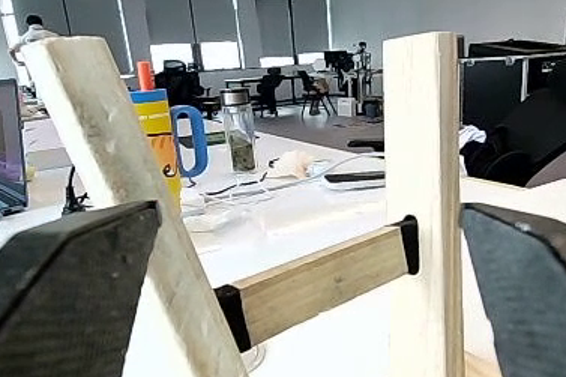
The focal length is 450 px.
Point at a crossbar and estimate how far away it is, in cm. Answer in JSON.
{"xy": [317, 278], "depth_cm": 19.4}
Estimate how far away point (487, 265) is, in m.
0.084
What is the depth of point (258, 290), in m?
0.177
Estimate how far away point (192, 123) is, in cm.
63.5
